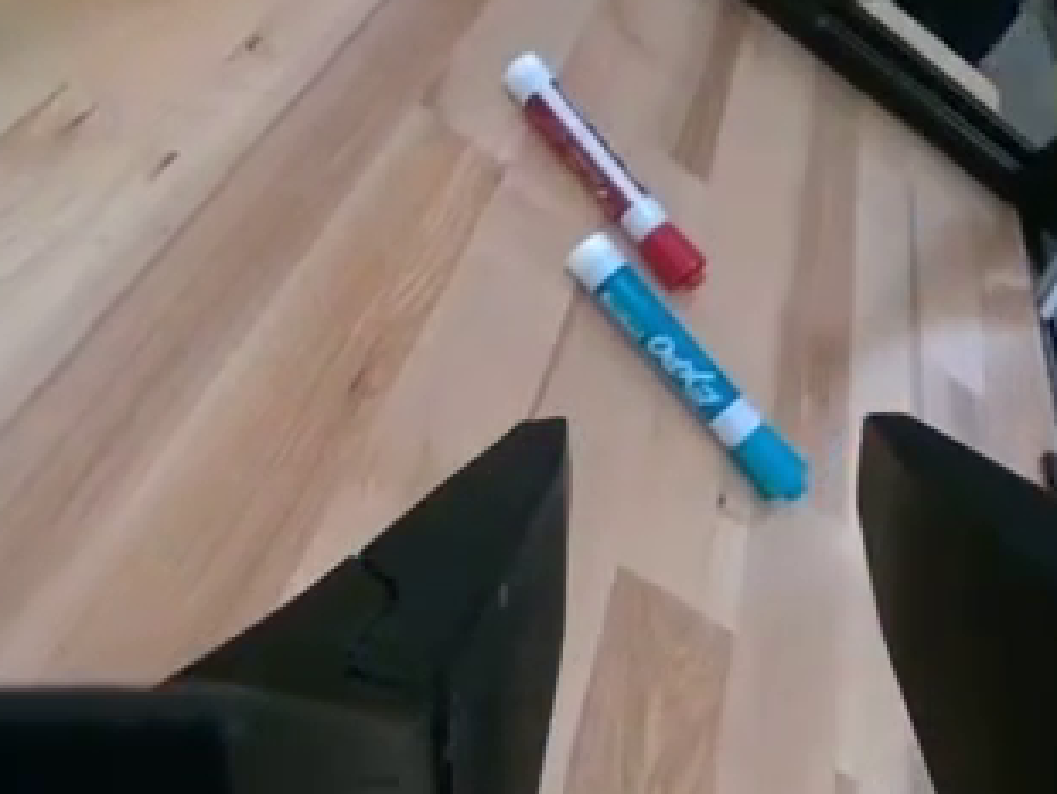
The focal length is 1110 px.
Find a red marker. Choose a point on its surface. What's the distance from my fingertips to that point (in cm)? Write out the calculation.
Where the fingertips would meet: pixel (727, 472), depth ≈ 11.0 cm
Red marker: pixel (673, 257), depth ≈ 44.8 cm
Ahead = object depth - fingertip depth = 44.8 - 11.0 = 33.8 cm
Right of the fingertips ≈ 1.0 cm
Down from the fingertips ≈ -2.8 cm
Total distance = √(ahead² + right² + down²) = √(33.8² + 1.0² + (-2.8)²) = 33.9 cm
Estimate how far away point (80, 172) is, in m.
0.320
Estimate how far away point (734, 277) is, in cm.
48.8
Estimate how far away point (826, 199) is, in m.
0.589
